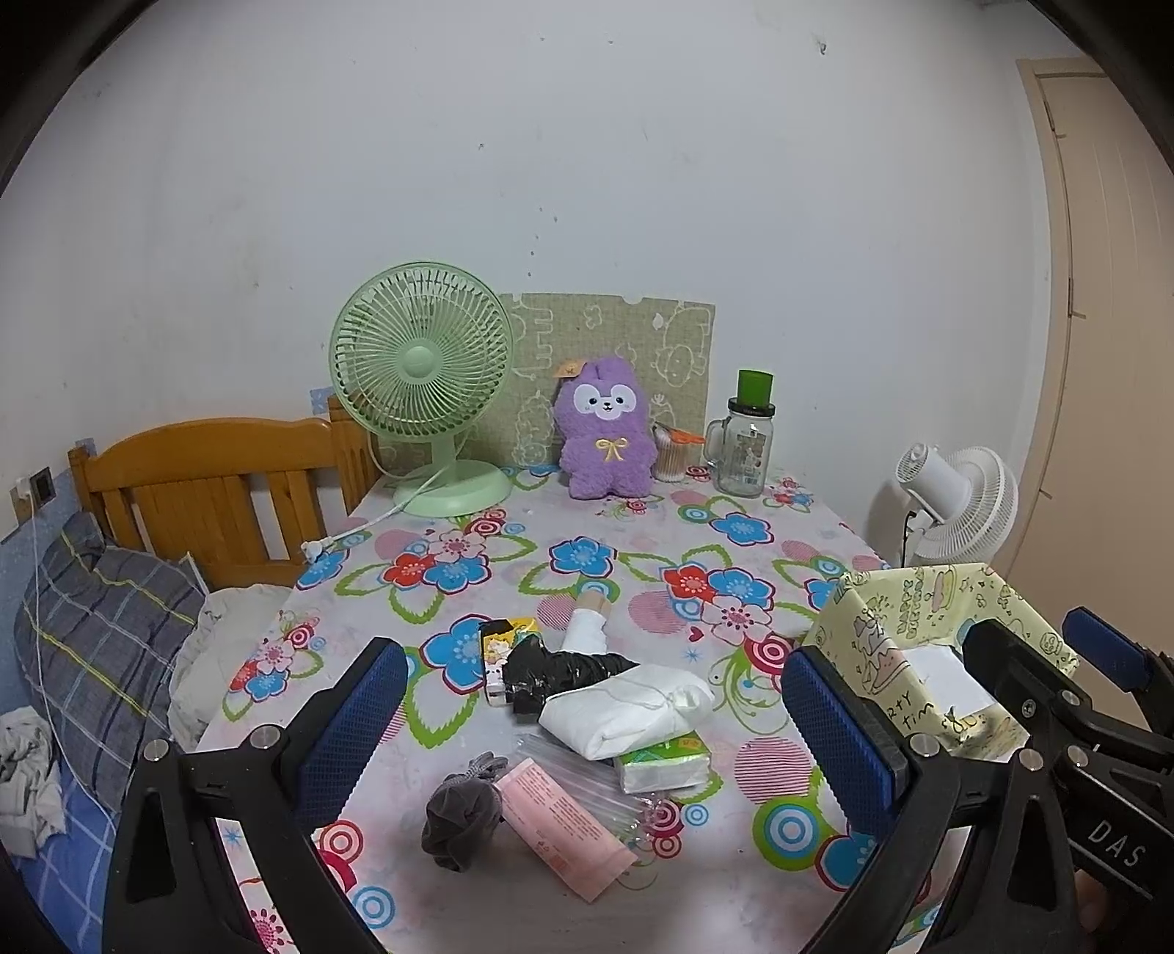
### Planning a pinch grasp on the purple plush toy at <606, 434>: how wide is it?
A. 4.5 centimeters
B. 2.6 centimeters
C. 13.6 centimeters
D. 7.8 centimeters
C. 13.6 centimeters

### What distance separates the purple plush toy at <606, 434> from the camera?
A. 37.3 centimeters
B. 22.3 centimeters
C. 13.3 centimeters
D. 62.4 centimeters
D. 62.4 centimeters

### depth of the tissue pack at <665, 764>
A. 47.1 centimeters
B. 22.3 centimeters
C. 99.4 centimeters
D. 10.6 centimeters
B. 22.3 centimeters

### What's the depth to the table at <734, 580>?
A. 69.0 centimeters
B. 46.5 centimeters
B. 46.5 centimeters

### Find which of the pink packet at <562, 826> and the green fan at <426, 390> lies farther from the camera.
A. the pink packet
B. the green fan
B. the green fan

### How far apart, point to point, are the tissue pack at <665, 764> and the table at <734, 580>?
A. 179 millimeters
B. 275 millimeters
B. 275 millimeters

